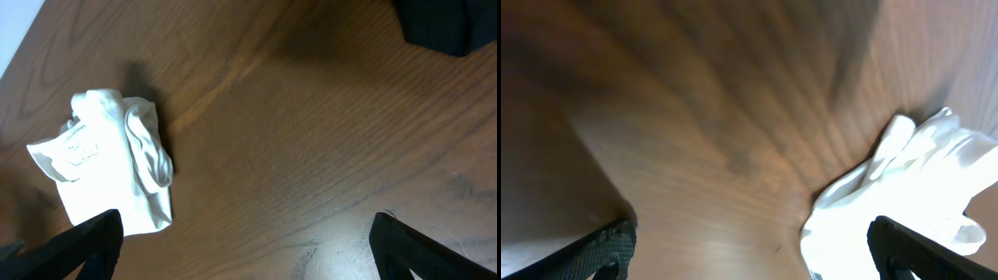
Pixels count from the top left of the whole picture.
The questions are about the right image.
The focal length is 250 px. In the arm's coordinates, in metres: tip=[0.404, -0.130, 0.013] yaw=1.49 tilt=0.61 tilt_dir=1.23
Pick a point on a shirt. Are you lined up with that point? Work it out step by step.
Shirt: at (921, 186)
Spot straight below the gripper: (716, 188)
Gap right in the image ≈ 0.138 m
Gap up in the image ≈ -0.044 m
Image right, in the arm's axes = (cos(yaw), sin(yaw)) = (cos(1.49), sin(1.49)) = (0.081, 0.997)
Image up, in the arm's axes = (-sin(yaw), cos(yaw)) = (-0.997, 0.081)
Move = gap right * image right + gap up * image up = 0.138 * (0.081, 0.997) + (-0.044) * (-0.997, 0.081) = (0.055, 0.134) m
New position = tip + move = (0.404, -0.130) + (0.055, 0.134) = (0.459, 0.004) m
Distance to move = sqrt(0.055^2 + 0.134^2) = 0.145 m
Lined up (within 0.02 m)? 0.145 >= 0.02, so no
